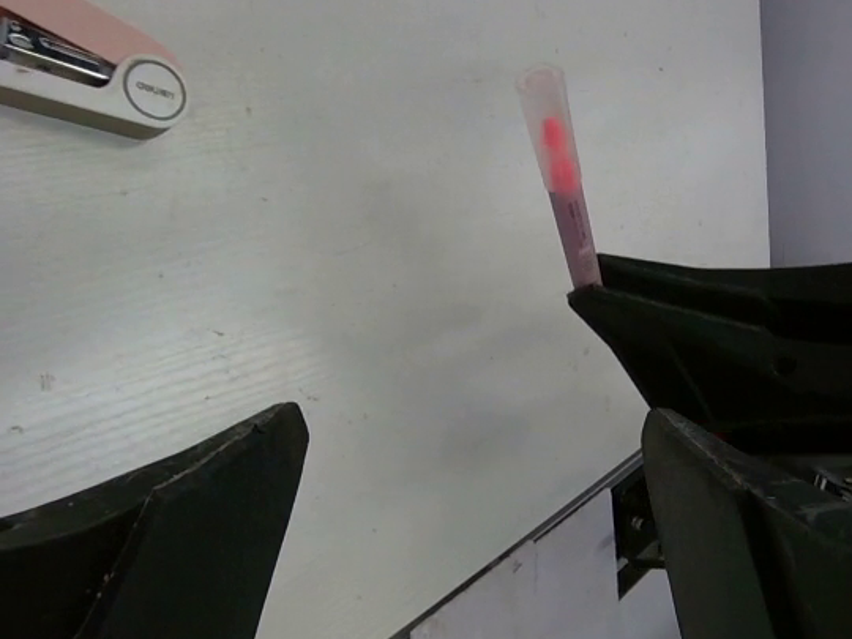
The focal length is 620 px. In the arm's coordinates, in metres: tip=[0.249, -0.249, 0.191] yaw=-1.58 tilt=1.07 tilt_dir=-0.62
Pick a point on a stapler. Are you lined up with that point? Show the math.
Stapler: at (79, 67)
Spot straight below the gripper: (197, 364)
Error right in the picture ≈ -0.045 m
Error up in the picture ≈ 0.108 m
Picture right, in the arm's axes = (cos(yaw), sin(yaw)) = (cos(-1.58), sin(-1.58)) = (-0.009, -1.000)
Picture up, in the arm's axes = (-sin(yaw), cos(yaw)) = (1.000, -0.009)
Move = error right × picture right + error up × picture up = -0.045 × (-0.009, -1.000) + 0.108 × (1.000, -0.009) = (0.108, 0.044) m
Goal = tip + move = (0.249, -0.249) + (0.108, 0.044) = (0.357, -0.205) m
Distance to move = √(0.108² + 0.044²) = 0.117 m
Lined up (within 0.02 m)? 0.117 ≥ 0.02, so no
